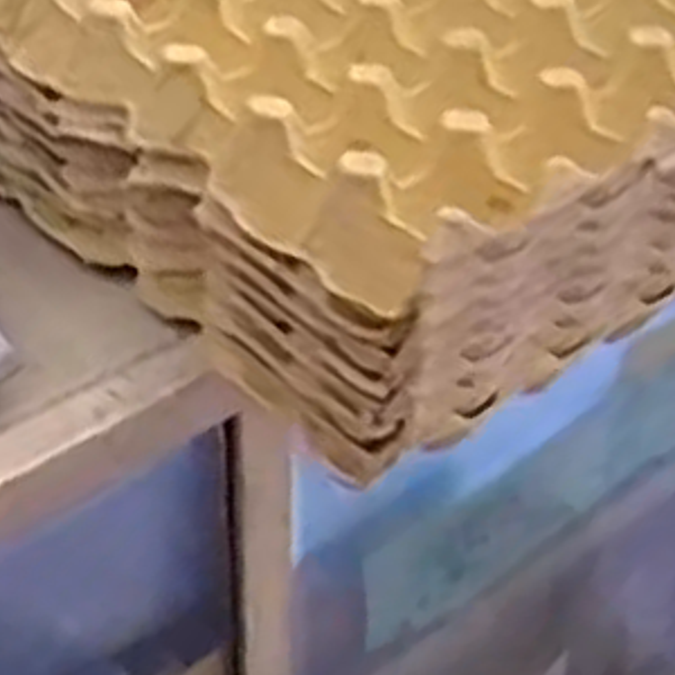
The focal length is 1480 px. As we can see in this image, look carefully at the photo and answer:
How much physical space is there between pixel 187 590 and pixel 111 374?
13.5 centimetres

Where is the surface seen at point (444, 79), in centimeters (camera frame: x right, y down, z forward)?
(4.0, -9.6, 57.2)

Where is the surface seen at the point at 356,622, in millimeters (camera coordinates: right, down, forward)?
(10, 151, 777)

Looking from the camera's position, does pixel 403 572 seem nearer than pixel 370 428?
No

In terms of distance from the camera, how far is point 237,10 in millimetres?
600

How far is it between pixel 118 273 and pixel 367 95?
146 millimetres

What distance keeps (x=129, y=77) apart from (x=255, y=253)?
101 millimetres

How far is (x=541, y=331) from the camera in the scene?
0.53 m

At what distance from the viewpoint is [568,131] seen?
532 mm

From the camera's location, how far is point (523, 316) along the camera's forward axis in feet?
1.68

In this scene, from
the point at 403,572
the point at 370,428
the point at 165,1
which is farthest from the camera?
the point at 403,572

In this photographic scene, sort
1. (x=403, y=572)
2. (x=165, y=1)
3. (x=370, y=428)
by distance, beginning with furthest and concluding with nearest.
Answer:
(x=403, y=572), (x=165, y=1), (x=370, y=428)

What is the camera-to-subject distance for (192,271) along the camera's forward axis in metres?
0.58

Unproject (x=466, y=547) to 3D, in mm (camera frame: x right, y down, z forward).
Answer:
(71, 117, 819)

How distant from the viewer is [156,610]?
2.188 ft

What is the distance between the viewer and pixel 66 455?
555mm

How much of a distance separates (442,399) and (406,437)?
1.8 cm

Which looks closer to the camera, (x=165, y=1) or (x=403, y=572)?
(x=165, y=1)

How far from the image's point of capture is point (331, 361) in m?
0.51

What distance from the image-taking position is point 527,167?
514mm

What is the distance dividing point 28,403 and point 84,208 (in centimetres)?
9.1

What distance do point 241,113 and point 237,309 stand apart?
0.229 feet
